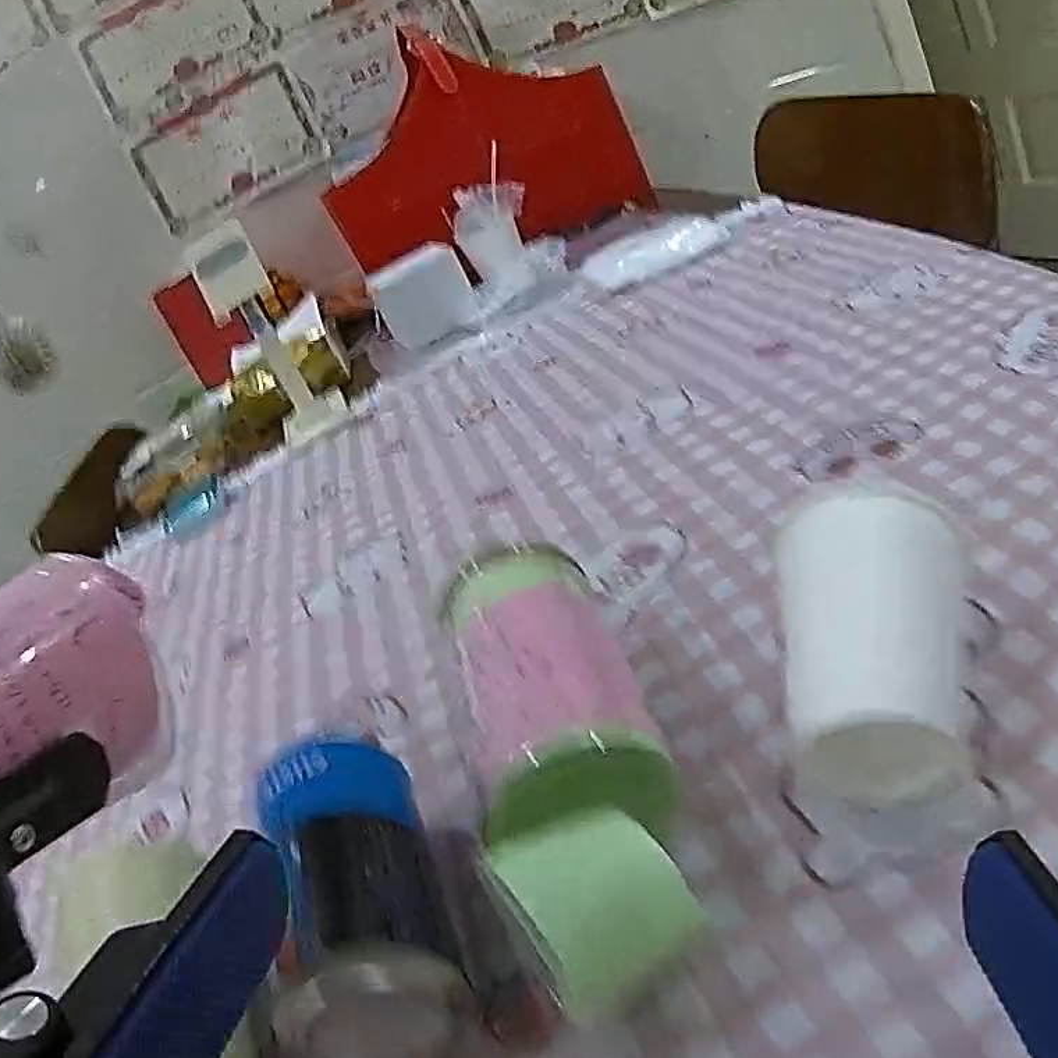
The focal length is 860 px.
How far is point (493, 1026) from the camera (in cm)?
25.4
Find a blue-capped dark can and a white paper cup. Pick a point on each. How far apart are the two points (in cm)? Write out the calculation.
Blue-capped dark can: at (373, 972), depth ≈ 22.1 cm
White paper cup: at (869, 557), depth ≈ 26.5 cm
Gap across the image ≈ 19.0 cm
Depth gap = 26.5 - 22.1 = 4.4 cm
Total distance = sqrt(gap across the image^2 + depth gap^2) = sqrt(19.0^2 + 4.4^2) = 19.5 cm
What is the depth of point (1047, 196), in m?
2.005
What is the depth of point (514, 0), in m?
1.073
